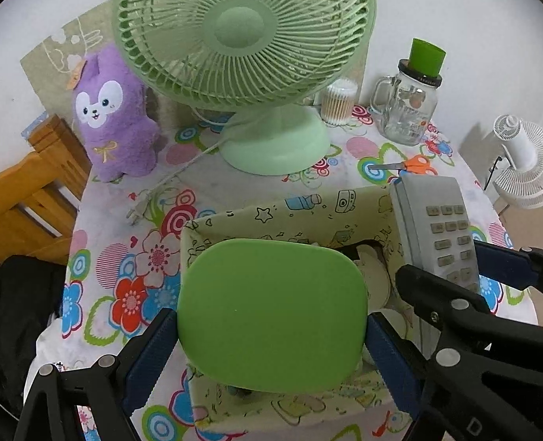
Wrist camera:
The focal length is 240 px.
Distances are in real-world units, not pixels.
The spot at pixel [357, 174] lies at a distance from the spot at pixel [461, 252] of about 24.7 centimeters.
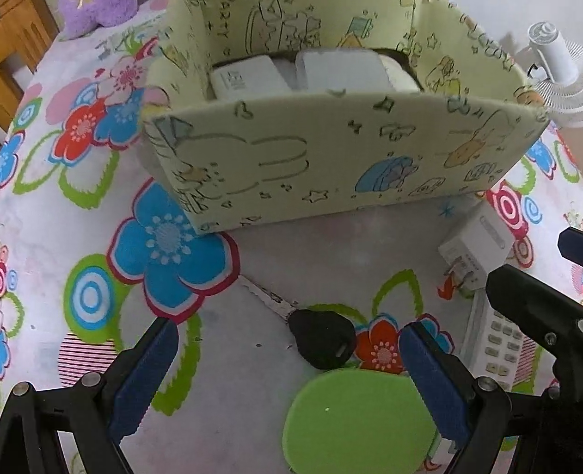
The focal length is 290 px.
The spot at pixel [407, 271] lies at a distance from the spot at pixel [356, 242] of about 3.8 centimeters.
